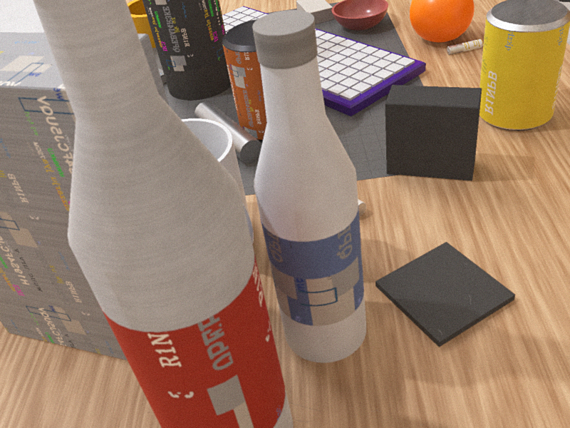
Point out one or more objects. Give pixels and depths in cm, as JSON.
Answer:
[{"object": "bottle", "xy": [307, 197], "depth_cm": 31.2}, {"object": "can", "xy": [522, 63], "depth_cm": 53.3}, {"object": "tile", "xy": [444, 292], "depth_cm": 42.8}, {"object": "block", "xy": [316, 9], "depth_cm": 85.1}]

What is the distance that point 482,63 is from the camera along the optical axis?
575 millimetres

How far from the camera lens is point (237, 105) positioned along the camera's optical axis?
618 millimetres

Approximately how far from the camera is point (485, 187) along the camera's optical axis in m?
0.523

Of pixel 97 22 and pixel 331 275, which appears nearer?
pixel 97 22

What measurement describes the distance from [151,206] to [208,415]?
0.413 ft

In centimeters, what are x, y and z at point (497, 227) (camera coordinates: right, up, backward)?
(17.7, -1.1, -48.2)

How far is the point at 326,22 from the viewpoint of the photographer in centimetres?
85.8

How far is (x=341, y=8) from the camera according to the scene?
0.842 metres

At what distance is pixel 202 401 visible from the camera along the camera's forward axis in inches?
11.04

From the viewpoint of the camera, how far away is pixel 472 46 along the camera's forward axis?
2.374 feet

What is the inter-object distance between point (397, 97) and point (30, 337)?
36.3 centimetres

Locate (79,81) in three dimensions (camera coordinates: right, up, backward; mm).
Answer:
(-70, 45, -198)

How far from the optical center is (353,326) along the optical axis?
0.390 m

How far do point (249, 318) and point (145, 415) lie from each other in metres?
0.166

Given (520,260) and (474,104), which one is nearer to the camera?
(520,260)

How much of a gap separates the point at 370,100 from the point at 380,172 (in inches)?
5.02

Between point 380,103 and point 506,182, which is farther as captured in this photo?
point 380,103
